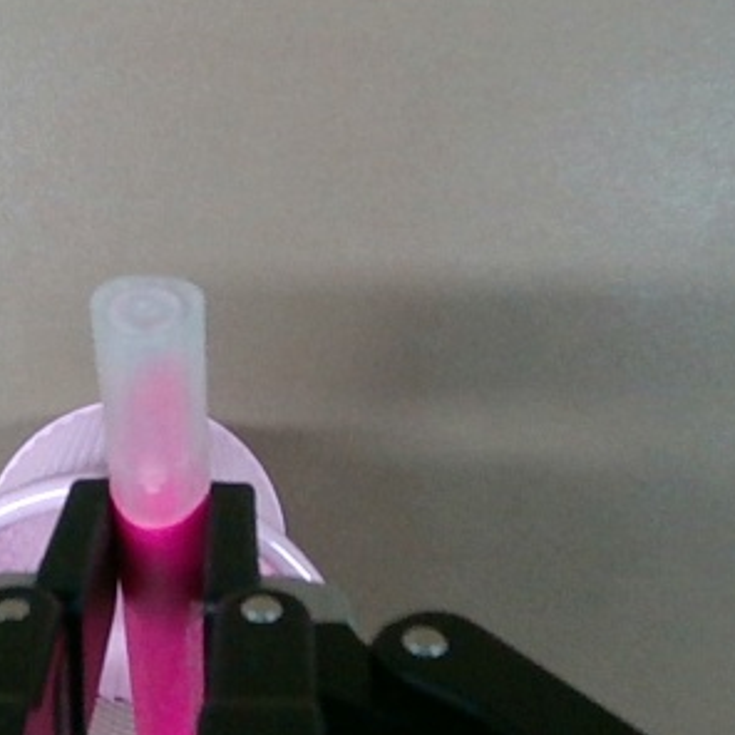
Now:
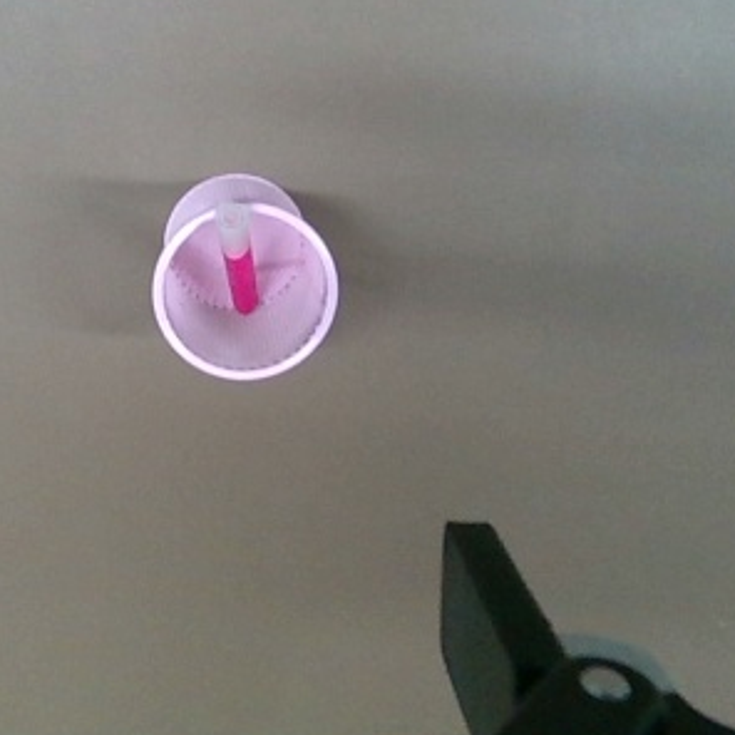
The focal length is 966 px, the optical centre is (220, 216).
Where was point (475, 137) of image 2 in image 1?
[608, 293]
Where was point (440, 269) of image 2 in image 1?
[568, 577]
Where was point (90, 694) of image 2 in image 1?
out of view
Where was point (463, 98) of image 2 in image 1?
[574, 213]
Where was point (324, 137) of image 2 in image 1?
[297, 312]
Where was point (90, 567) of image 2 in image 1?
out of view
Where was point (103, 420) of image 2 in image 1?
out of view
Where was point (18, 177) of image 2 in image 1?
out of view
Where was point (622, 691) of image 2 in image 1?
on the gripper
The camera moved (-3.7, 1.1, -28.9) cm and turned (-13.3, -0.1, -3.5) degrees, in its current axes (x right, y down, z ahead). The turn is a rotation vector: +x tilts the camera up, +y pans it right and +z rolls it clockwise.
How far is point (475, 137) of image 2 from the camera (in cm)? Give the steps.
Same point in image 1: (608, 293)
Lens distortion: small
Without the rotation = (608, 293) rotated by (13.3, 0.1, 3.5) degrees = (614, 92)
Disparity in x = 614 - 475 = 139 px
Pixels from centre = 614 - 220 = 394 px
Depth = (focal length * move right - pixels from centre * move ahead) / disparity = (966 * (-3.7) - 394 * (-28.9)) / 139 = (-3574.2 - (-11386.6)) / 139 = 7812.4 / 139 = 56.2 cm
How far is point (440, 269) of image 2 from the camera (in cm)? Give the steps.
Same point in image 1: (568, 577)
Lens distortion: small
Without the rotation = (568, 577) rotated by (13.3, 0.1, 3.5) degrees = (535, 357)
Disparity in x = 535 - 440 = 95 px
Pixels from centre = 535 - 220 = 315 px
Depth = (focal length * move right - pixels from centre * move ahead) / disparity = (966 * (-3.7) - 315 * (-28.9)) / 95 = (-3574.2 - (-9103.5)) / 95 = 5529.3 / 95 = 58.2 cm
